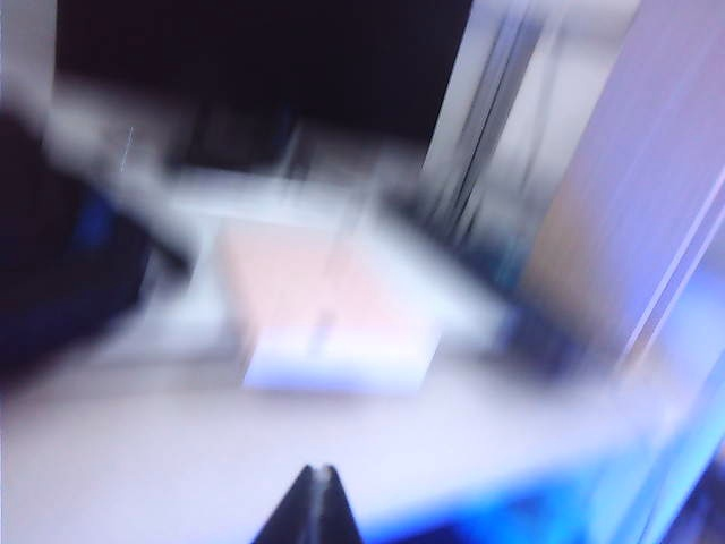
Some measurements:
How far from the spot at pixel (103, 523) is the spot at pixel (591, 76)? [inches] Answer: 35.6 inches
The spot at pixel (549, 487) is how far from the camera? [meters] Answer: 0.497 meters
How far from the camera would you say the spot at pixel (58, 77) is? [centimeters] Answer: 58.0 centimeters
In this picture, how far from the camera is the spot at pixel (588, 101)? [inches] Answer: 34.2 inches
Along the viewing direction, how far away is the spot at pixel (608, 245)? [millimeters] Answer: 706 millimeters
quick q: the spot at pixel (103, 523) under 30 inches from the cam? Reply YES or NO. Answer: YES
